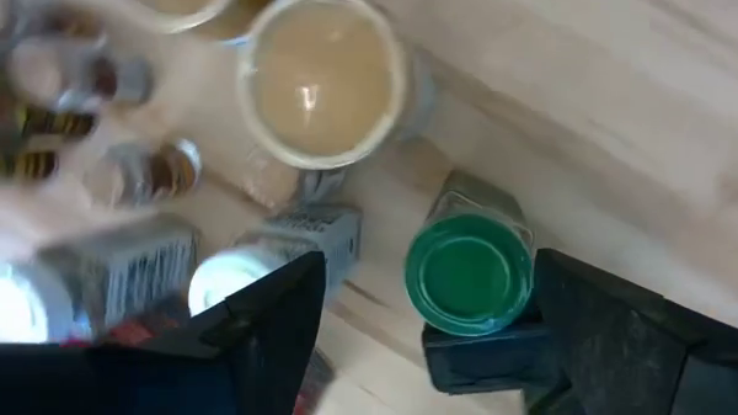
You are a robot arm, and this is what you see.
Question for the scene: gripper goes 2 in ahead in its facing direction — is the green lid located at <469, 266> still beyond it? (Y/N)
N
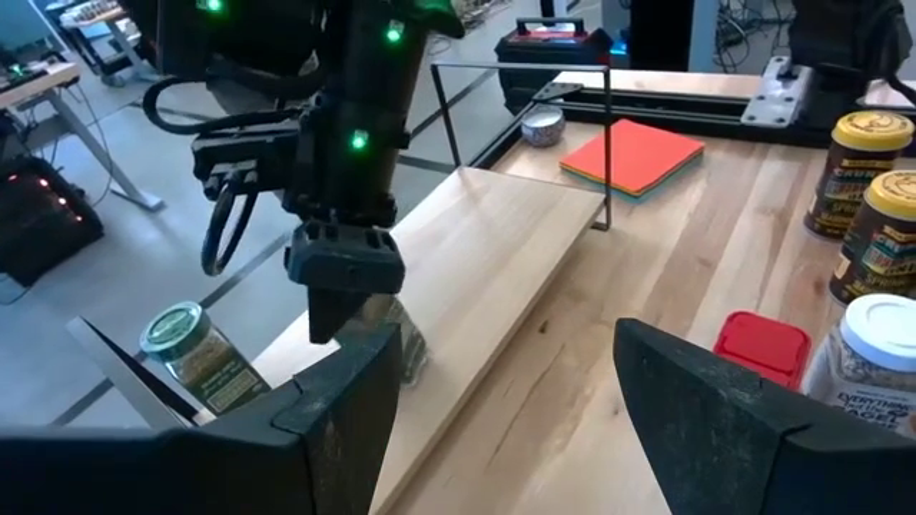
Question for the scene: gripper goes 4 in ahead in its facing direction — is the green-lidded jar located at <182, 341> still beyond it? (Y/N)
Y
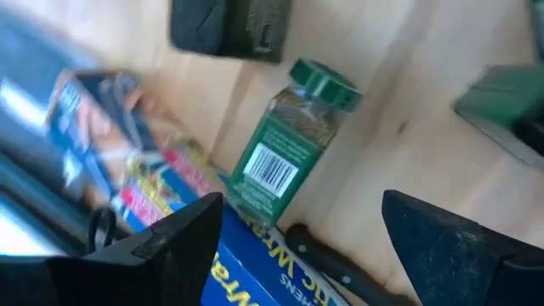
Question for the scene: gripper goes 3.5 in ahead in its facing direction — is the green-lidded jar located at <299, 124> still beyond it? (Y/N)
N
